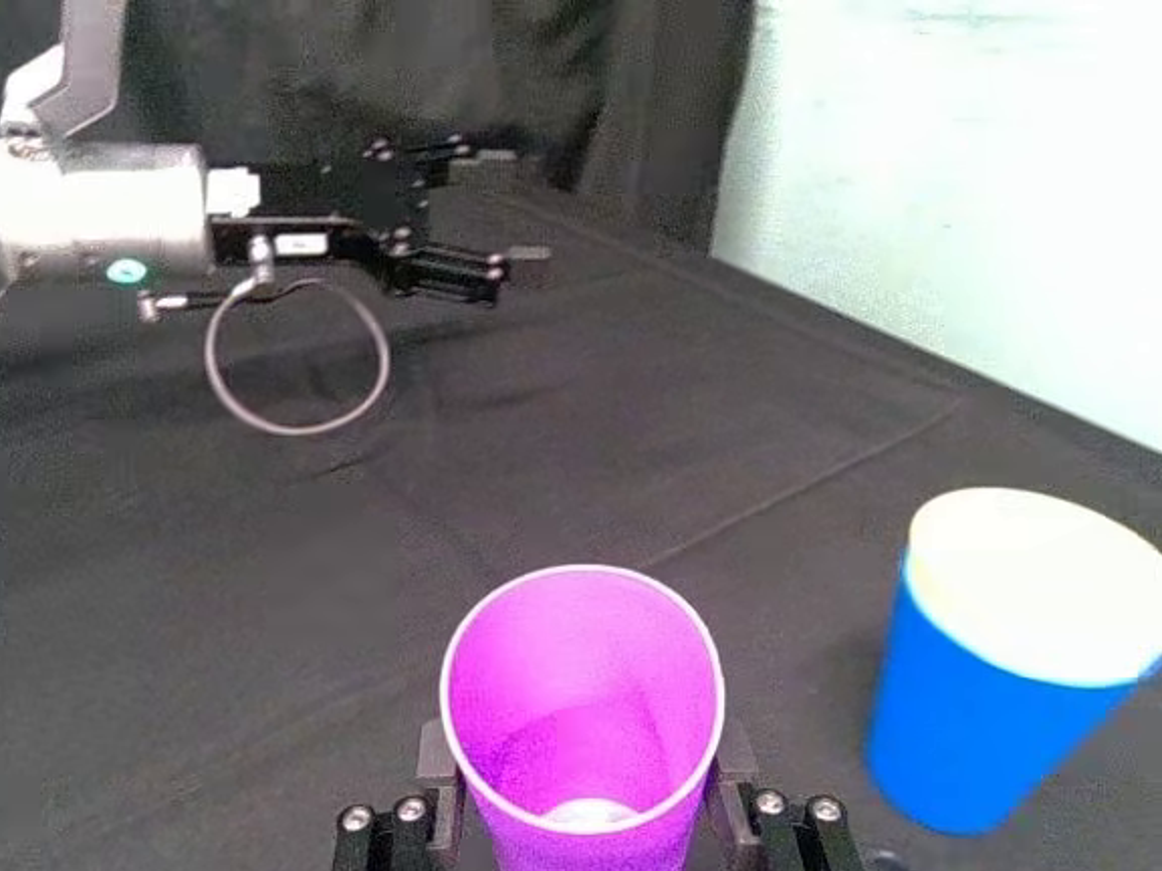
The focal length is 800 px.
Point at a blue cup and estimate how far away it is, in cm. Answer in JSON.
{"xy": [977, 694], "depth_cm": 20.1}
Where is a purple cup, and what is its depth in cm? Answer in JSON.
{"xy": [582, 747], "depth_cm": 20.2}
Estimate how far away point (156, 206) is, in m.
0.33
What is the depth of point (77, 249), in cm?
32.4
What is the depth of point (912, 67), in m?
0.73
